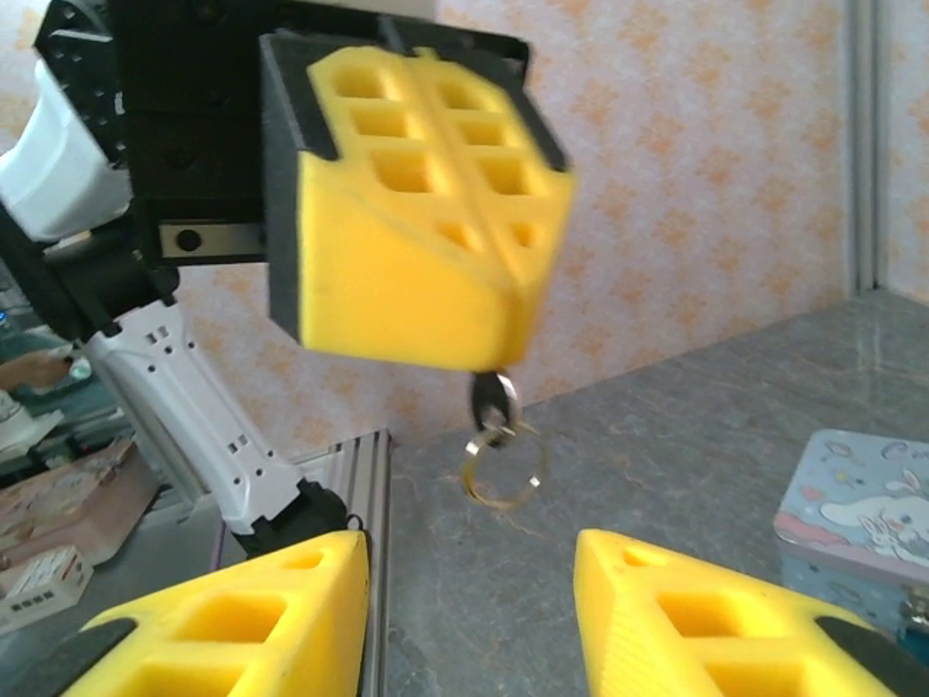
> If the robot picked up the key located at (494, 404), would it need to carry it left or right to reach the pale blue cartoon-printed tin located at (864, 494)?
Right
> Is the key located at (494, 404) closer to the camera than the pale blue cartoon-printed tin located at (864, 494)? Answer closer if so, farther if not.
Closer
